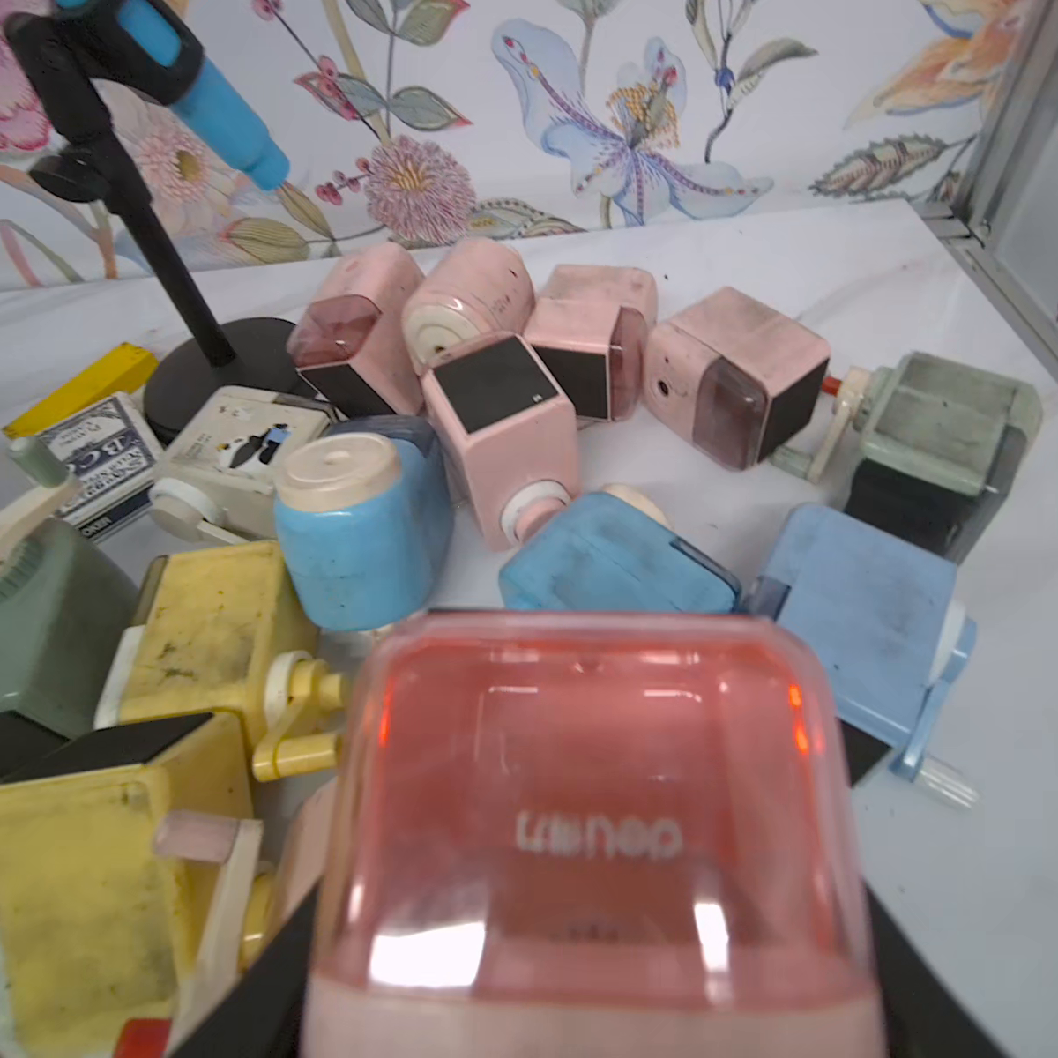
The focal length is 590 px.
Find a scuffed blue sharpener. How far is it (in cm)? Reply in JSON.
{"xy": [852, 589], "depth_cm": 21.4}
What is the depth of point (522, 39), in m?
0.415
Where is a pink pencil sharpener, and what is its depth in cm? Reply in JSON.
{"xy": [734, 365], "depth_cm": 28.7}
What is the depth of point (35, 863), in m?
0.165
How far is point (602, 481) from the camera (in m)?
0.321
